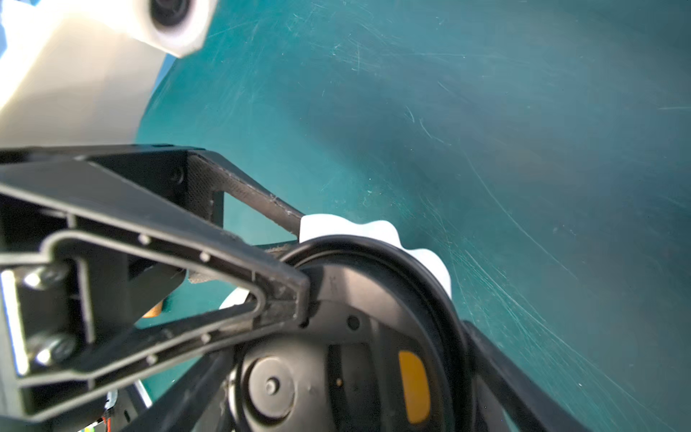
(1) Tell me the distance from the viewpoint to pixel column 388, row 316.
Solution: Approx. 7.9 centimeters
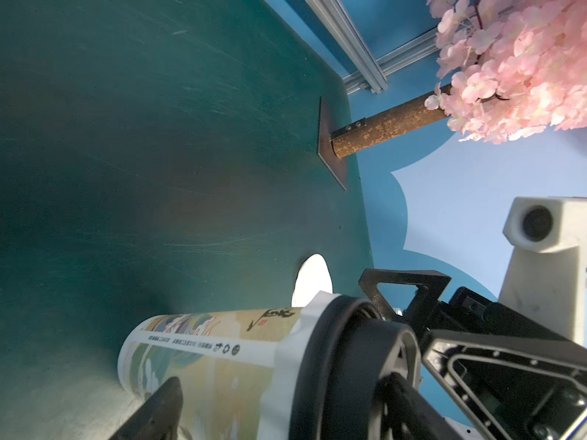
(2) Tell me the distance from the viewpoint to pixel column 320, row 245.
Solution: Approx. 43.9 centimeters
